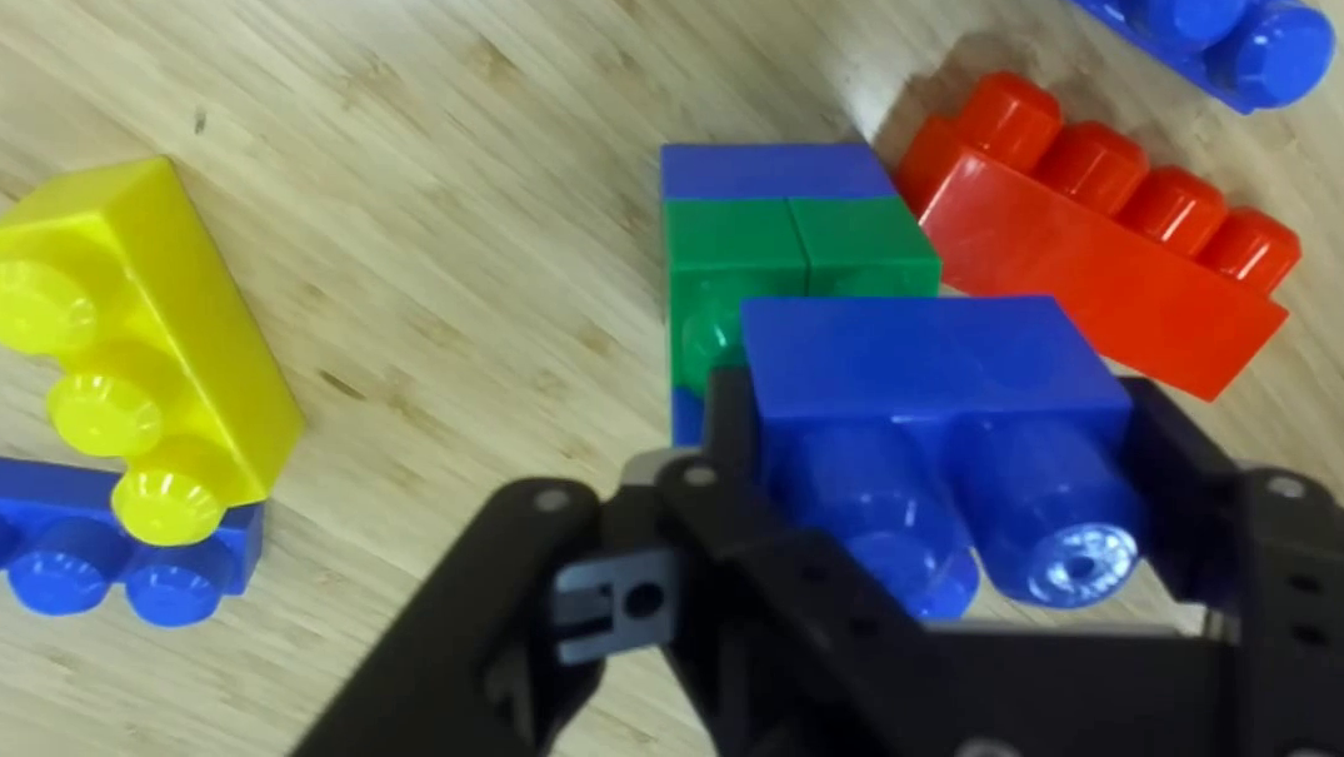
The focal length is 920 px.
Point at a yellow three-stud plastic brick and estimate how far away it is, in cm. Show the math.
Position in the image: (188, 332)
Opposite edges: (44, 185), (223, 522)
Size in pixels = sqrt((223 - 44)**2 + (522 - 185)**2) = 382 px
Physical size ~ 10.0 cm
Depth = focal length * physical size / size in pixels = 920 * 10.0 / 382 = 24.1 cm
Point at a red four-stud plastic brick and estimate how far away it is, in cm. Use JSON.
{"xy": [1099, 258], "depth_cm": 27.3}
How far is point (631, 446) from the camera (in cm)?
33.1
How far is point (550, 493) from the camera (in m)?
0.11
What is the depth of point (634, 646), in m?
0.12
